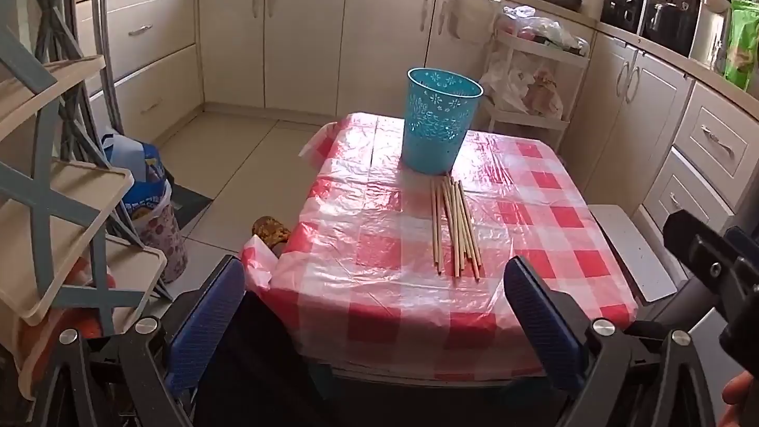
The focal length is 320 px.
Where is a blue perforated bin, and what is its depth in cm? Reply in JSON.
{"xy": [442, 100], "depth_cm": 47.8}
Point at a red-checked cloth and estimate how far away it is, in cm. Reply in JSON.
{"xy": [361, 298], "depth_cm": 33.2}
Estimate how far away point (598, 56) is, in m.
1.070
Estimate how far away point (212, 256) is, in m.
0.846
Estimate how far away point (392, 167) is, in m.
0.565
